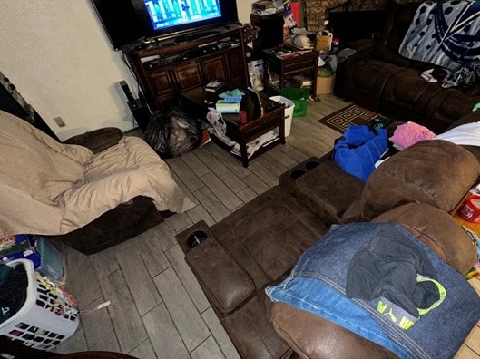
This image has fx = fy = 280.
For this photo, is the couch cushion at (x=417, y=179) or the dark tv stand closer to the camera?

the couch cushion

